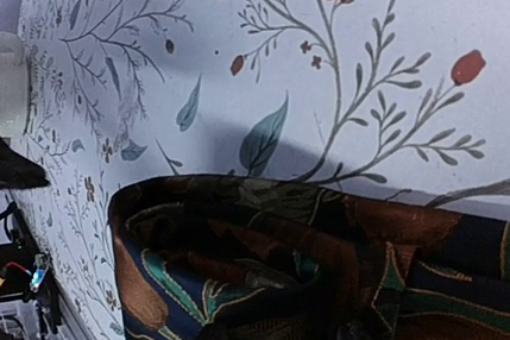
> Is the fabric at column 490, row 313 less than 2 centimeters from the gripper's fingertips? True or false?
False
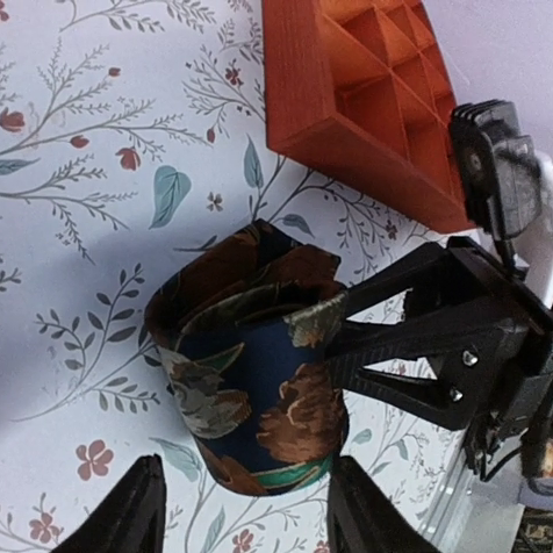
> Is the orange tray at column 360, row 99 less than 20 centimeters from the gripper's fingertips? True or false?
False
